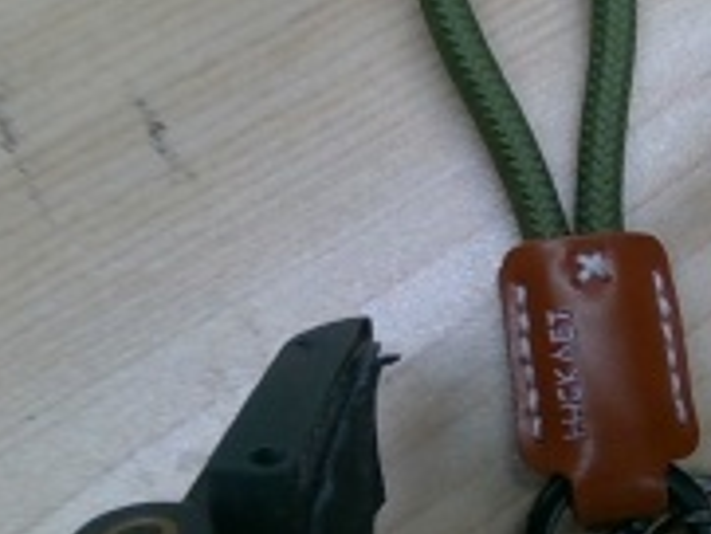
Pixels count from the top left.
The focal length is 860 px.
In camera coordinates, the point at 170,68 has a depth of 14.2 cm.
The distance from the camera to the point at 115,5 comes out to 14.5 cm.
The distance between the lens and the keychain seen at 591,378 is 11.3 cm.
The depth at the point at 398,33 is 13.8 cm.
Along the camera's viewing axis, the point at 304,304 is 13.2 cm out.
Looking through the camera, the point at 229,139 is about 13.8 cm away.
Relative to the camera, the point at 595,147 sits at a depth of 12.3 cm.
